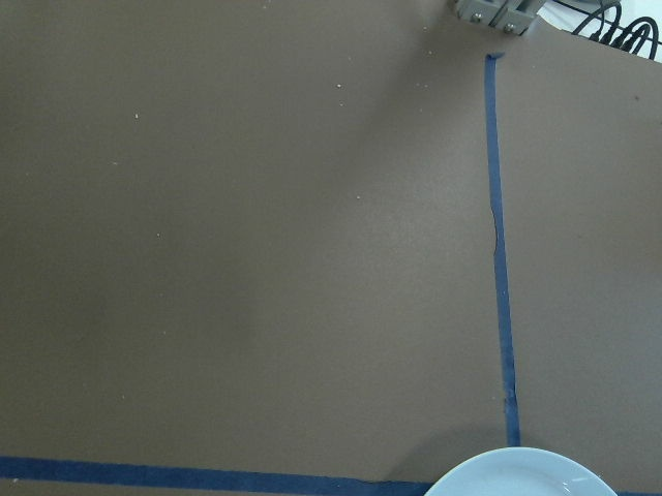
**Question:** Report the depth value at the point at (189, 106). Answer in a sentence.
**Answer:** The point at (189, 106) has a depth from the camera of 32.7 centimetres.

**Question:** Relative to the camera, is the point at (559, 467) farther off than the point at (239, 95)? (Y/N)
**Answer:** N

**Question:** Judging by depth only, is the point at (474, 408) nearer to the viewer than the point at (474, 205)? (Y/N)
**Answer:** Y

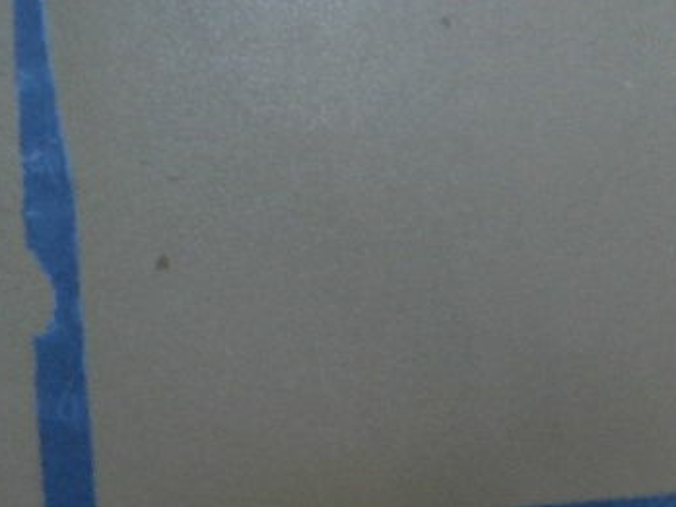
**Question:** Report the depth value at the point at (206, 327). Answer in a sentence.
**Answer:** The point at (206, 327) has a depth from the camera of 18.1 centimetres.

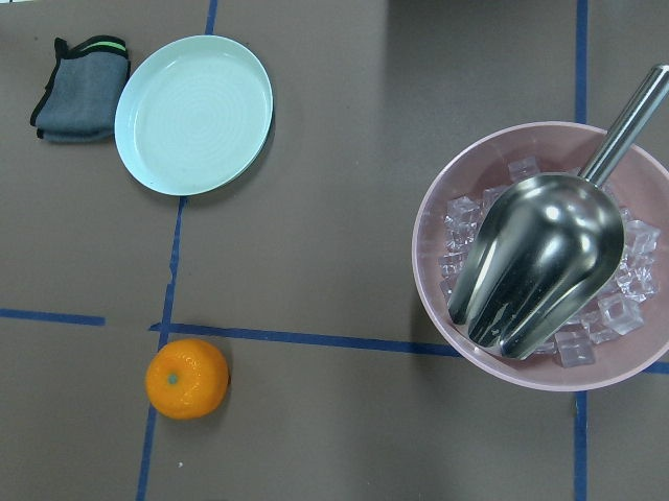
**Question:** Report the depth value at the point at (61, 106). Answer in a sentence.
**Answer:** The point at (61, 106) has a depth from the camera of 56.6 centimetres.

